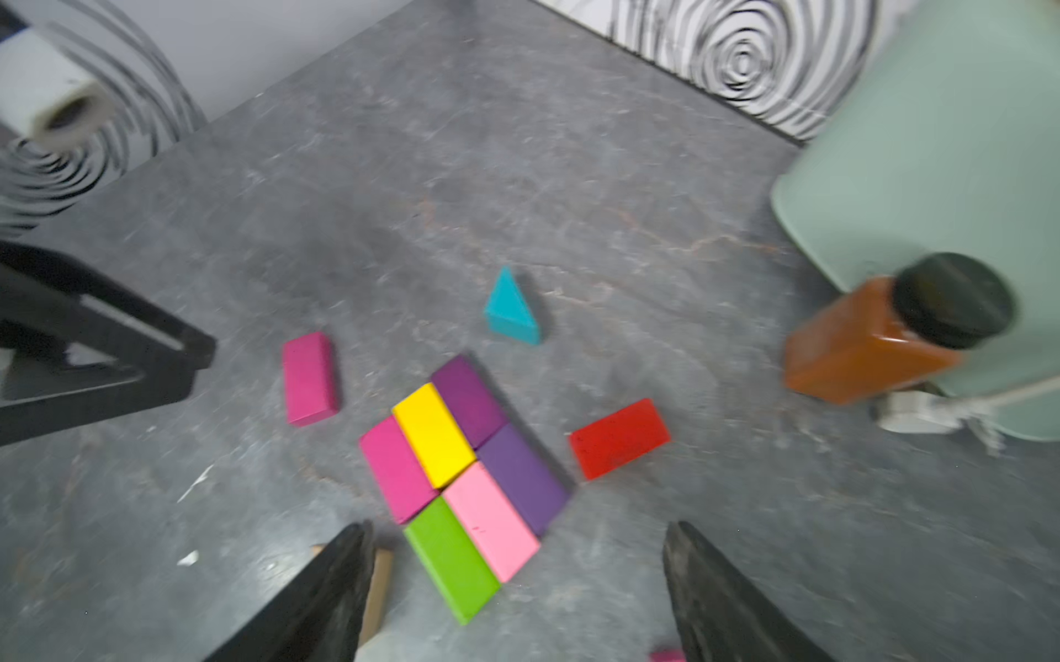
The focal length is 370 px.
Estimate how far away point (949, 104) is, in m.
0.19
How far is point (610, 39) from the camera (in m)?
0.46
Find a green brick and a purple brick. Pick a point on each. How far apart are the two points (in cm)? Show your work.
Green brick: pixel (454, 564), depth ~ 21.9 cm
Purple brick: pixel (517, 467), depth ~ 23.8 cm
Difference across the image ~ 5.9 cm
Depth difference = 23.8 - 21.9 = 1.9 cm
Straight-line distance = sqrt(difference across the image**2 + depth difference**2) = sqrt(5.9**2 + 1.9**2) = 6.2 cm
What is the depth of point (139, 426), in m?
0.28
